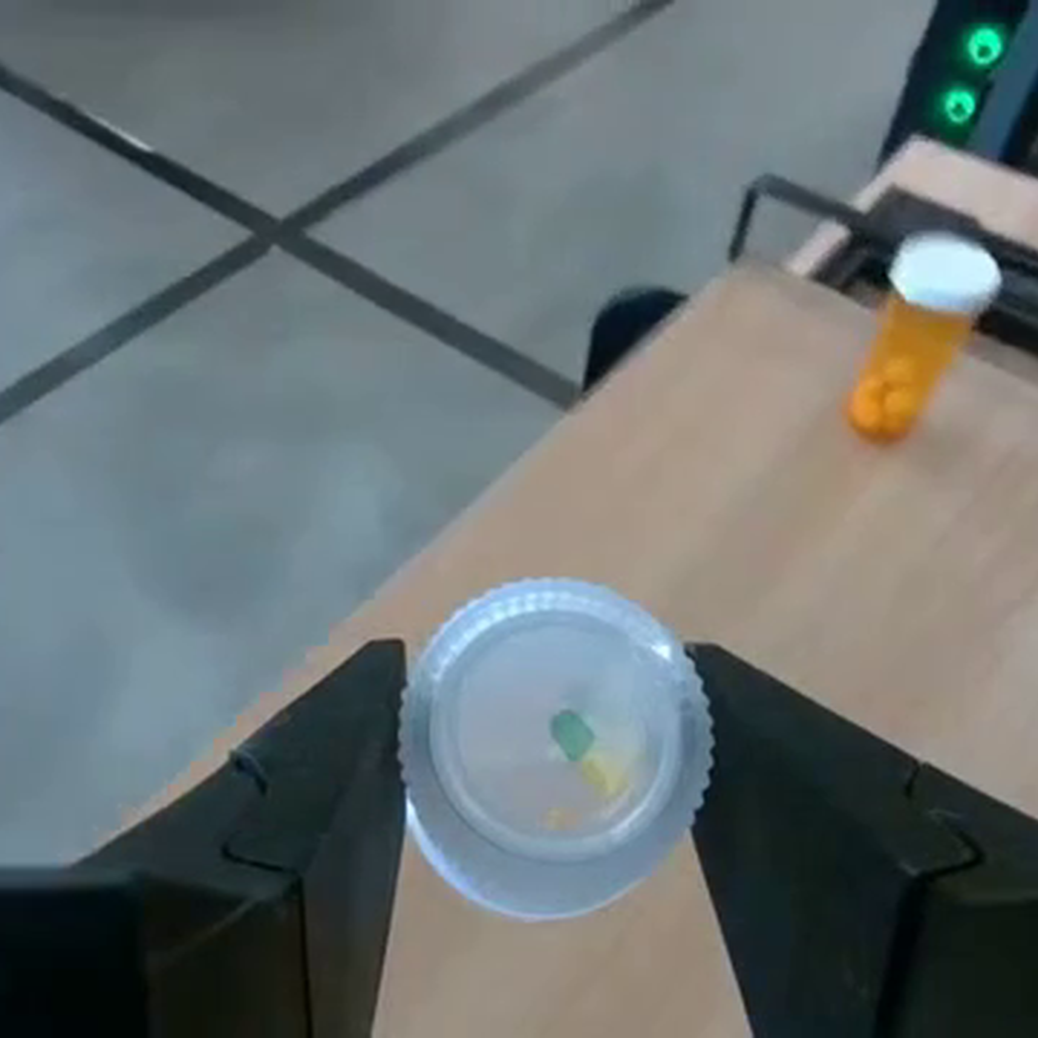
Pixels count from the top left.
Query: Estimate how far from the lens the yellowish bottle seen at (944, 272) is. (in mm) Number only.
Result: 255
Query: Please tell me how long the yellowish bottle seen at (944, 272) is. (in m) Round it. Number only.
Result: 0.06
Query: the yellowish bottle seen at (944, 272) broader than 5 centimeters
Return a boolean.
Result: false
